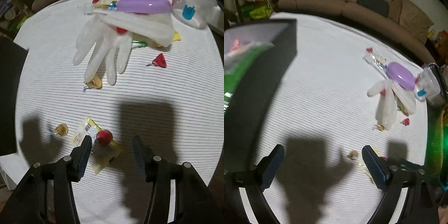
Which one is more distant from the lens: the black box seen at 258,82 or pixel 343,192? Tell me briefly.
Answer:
Pixel 343,192 is farther.
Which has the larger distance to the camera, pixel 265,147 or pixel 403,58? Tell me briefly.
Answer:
Pixel 403,58 is further away.
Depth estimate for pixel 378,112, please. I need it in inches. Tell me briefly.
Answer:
It's 10.5 inches away.
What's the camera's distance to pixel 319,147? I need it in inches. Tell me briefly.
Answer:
I'd say 7.9 inches.
